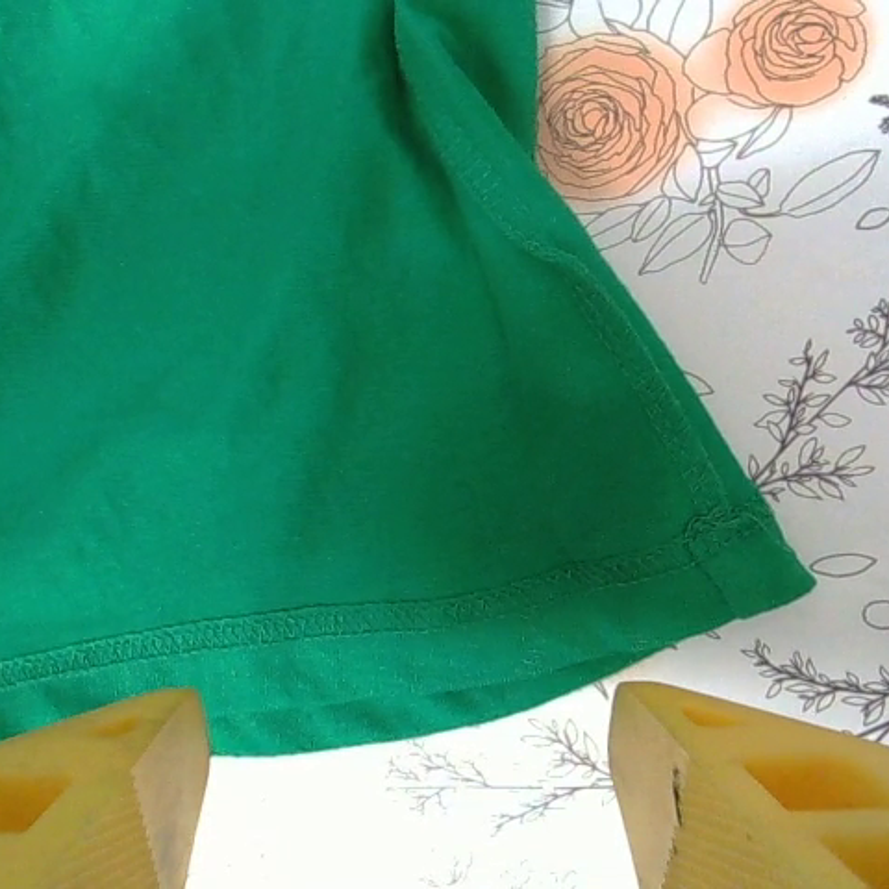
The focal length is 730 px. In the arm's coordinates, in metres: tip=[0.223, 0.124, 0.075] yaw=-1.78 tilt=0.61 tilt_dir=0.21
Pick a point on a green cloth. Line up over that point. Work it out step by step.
Green cloth: at (228, 375)
Where the gripper would land: (484, 645)
Gap right in the image ≈ -0.058 m
Gap up in the image ≈ 0.060 m
Image right, in the arm's axes = (cos(yaw), sin(yaw)) = (cos(-1.78), sin(-1.78)) = (-0.208, -0.978)
Image up, in the arm's axes = (-sin(yaw), cos(yaw)) = (0.978, -0.208)
Move = gap right * image right + gap up * image up = -0.058 * (-0.208, -0.978) + 0.060 * (0.978, -0.208) = (0.071, 0.044) m
New position = tip + move = (0.223, 0.124) + (0.071, 0.044) = (0.294, 0.168) m
Distance to move = sqrt(0.071^2 + 0.044^2) = 0.084 m
Lined up before the move (within 0.02 m)? 0.084 >= 0.02, so no
